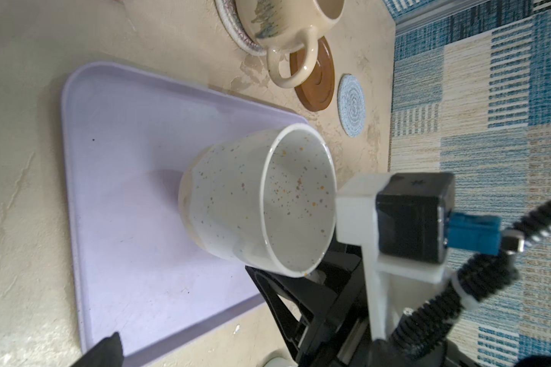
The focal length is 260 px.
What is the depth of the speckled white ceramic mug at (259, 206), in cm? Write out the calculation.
True span ≈ 7.9 cm
Endpoints: (245, 137), (274, 272)
Apparent span = √((274 - 245)² + (272 - 137)²) = 138 px
Distance = focal length × true span / apparent span = 260 × 7.9 / 138 = 14.9 cm
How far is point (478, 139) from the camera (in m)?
0.578
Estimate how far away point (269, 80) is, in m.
0.323
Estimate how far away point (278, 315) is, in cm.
19.9
